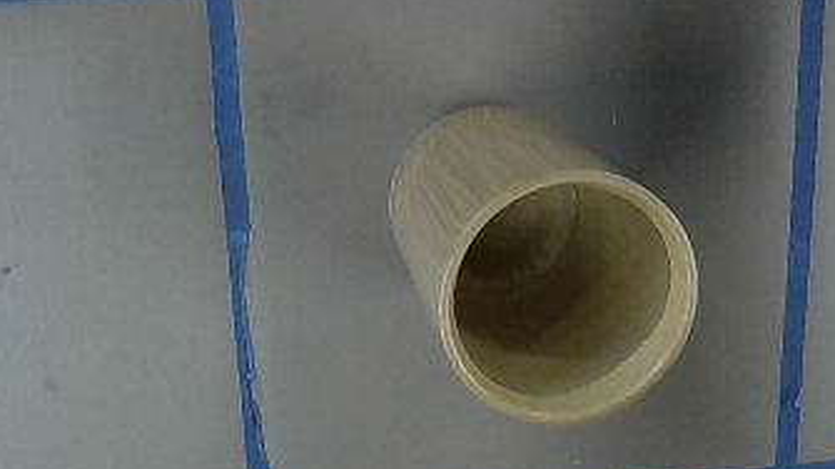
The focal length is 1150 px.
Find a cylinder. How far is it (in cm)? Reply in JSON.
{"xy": [554, 275], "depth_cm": 46.6}
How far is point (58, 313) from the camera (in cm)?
46.9
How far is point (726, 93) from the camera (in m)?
0.474
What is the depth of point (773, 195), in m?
0.490
